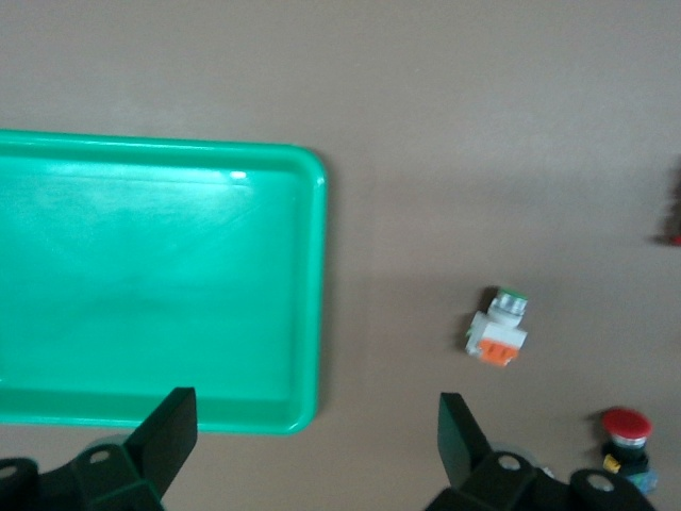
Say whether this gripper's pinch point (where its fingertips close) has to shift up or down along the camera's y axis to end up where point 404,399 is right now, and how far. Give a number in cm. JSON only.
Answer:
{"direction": "down", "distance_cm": 7.1}

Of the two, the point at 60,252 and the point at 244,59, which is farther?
the point at 60,252

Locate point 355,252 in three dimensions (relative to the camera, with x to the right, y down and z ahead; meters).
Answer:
(0.010, -0.006, 0.360)

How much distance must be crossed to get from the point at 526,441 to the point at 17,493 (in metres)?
0.425

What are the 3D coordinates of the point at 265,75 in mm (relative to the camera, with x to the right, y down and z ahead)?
(-62, -147, 326)

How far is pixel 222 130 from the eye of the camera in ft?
1.098

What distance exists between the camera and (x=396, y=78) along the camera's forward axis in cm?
32.9

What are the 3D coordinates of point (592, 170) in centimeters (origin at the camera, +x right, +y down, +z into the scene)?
(21.2, -7.6, 35.0)

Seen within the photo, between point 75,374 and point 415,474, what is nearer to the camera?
point 75,374

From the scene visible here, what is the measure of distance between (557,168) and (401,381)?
0.234 metres

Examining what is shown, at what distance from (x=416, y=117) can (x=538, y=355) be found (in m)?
0.247

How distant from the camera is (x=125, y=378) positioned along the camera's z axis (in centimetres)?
37.9

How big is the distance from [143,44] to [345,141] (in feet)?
0.571

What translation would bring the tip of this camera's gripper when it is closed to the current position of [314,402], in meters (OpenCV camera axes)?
(-0.016, 0.065, 0.203)

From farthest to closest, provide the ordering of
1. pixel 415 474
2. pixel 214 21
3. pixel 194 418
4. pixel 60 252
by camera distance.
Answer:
pixel 415 474
pixel 60 252
pixel 214 21
pixel 194 418

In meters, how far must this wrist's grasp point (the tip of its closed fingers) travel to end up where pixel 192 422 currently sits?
0.047

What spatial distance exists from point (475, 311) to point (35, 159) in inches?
15.58

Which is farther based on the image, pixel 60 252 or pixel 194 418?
pixel 60 252

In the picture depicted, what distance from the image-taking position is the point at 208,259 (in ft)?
1.169

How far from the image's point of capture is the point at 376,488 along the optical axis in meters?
0.414

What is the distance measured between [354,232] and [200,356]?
180 mm

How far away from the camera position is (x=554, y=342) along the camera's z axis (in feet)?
1.264

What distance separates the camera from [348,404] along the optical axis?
0.393 metres

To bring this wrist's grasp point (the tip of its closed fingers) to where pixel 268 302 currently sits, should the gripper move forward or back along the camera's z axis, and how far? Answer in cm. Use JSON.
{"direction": "forward", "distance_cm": 20.2}

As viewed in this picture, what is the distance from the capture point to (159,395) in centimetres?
38.4

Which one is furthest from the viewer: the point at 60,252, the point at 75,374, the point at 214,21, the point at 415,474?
the point at 415,474

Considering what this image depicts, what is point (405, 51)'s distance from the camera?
12.80 inches
